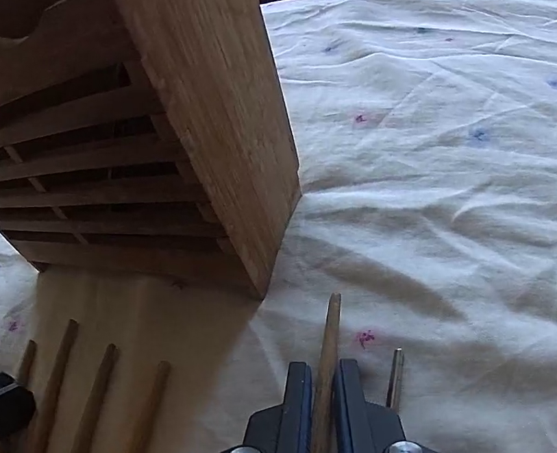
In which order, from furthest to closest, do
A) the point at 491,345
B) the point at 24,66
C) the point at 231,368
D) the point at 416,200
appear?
the point at 416,200 → the point at 231,368 → the point at 491,345 → the point at 24,66

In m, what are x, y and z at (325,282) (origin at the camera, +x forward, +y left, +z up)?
(0.148, -0.016, -0.020)

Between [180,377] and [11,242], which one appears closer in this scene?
[180,377]

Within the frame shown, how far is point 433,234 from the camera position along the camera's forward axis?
0.149 metres

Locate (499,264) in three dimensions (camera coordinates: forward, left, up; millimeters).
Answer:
(132, -77, -12)

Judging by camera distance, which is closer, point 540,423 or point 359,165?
point 540,423

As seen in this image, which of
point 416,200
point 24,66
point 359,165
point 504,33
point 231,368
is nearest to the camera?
point 24,66

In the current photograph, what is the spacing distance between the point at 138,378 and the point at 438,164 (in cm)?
14.9

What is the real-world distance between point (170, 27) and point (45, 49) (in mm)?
33

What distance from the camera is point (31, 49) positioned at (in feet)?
0.289

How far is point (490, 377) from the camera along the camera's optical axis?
108 mm

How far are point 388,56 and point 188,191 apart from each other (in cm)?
18.5

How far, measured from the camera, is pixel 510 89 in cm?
19.6

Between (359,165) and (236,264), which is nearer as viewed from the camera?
(236,264)

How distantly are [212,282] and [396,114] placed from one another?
0.122m

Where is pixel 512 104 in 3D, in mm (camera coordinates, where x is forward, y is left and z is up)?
(188, -119, 66)

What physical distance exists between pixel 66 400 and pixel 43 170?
89 mm

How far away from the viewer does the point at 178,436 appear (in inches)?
4.83

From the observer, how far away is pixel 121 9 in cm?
7.7

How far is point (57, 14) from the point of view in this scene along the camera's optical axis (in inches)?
3.11

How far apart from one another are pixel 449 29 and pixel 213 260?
235mm

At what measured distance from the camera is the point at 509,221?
142 mm

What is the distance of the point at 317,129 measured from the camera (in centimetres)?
21.0
